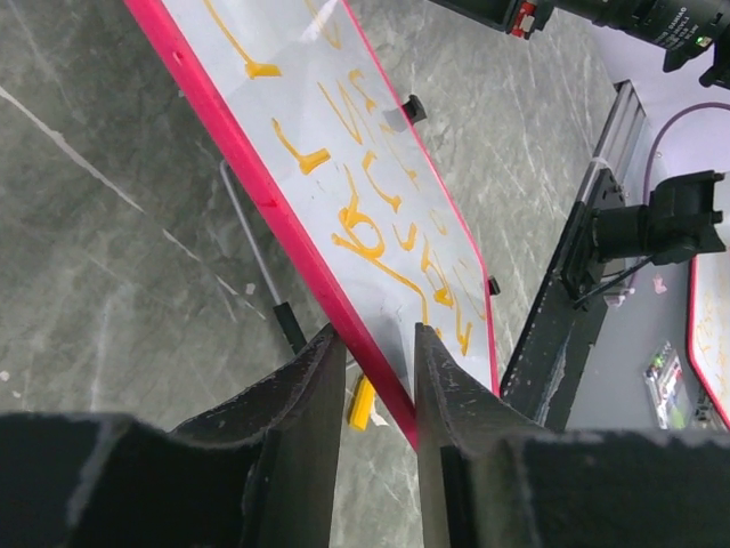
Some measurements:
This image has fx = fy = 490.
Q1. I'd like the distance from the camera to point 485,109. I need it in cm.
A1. 49 centimeters

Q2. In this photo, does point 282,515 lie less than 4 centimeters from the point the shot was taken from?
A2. No

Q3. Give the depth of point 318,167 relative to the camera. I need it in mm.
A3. 153 millimeters

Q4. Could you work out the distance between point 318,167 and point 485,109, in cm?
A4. 38 centimeters

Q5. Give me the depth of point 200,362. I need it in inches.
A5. 11 inches

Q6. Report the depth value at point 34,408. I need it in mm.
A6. 242 millimeters

